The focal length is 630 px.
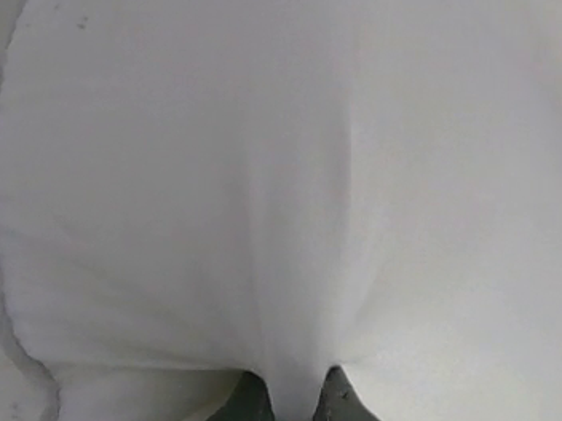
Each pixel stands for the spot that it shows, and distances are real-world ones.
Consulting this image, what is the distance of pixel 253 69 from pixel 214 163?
1.16 inches

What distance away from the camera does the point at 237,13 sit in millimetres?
171

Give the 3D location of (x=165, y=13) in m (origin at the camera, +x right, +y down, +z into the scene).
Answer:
(-0.030, -0.051, 0.174)

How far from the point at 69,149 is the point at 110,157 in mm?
12

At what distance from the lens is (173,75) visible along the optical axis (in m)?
0.167

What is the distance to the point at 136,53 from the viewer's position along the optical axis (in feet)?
0.561

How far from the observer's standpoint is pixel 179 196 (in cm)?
15.0

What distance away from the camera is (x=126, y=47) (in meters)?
0.173

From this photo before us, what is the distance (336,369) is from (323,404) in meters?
0.022

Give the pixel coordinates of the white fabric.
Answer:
[316,184]

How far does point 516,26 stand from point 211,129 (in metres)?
0.439

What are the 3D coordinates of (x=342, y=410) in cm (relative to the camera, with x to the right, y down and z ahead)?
(1.0, 3.2, 9.8)

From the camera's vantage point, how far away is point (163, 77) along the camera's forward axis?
0.167 meters

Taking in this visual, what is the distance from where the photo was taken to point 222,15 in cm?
17.1

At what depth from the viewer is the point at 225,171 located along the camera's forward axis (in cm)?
15.3
